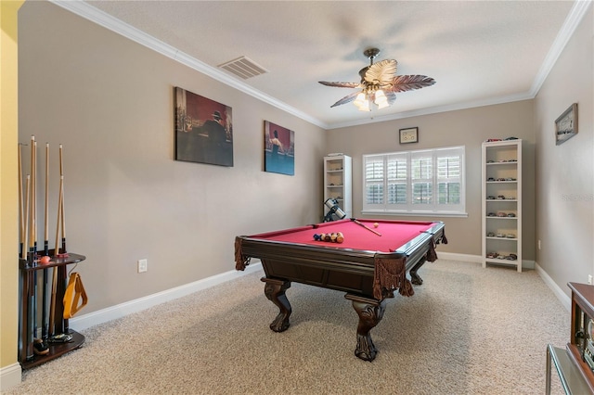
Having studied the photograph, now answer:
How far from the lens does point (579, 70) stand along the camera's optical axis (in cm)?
226

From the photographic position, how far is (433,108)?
4.61 meters

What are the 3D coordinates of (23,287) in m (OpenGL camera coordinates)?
(-1.69, -0.56, -1.68)

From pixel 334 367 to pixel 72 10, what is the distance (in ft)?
10.6

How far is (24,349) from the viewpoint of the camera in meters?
1.66

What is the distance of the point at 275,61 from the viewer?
3.05 m

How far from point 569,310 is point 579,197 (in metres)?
1.06

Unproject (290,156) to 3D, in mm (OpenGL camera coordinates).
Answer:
(-118, 702, -4617)

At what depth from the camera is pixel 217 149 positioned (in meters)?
3.29

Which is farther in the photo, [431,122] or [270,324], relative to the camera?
[431,122]

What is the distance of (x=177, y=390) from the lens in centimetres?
148

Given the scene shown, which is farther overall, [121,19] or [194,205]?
[194,205]

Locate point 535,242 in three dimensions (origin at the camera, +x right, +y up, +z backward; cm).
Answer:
(342, -64, -389)

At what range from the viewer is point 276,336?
2053 millimetres

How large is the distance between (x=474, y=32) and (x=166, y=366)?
3629mm

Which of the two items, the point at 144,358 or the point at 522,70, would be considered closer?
the point at 144,358

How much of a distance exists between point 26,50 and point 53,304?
178cm

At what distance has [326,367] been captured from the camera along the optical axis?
1.67m

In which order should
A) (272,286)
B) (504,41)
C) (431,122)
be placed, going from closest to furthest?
(272,286) < (504,41) < (431,122)

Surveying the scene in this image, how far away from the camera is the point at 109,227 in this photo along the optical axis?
7.66ft

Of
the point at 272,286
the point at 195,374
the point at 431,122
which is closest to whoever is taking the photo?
the point at 195,374

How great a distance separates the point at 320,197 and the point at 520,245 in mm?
3242

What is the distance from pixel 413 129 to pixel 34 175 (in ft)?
16.3
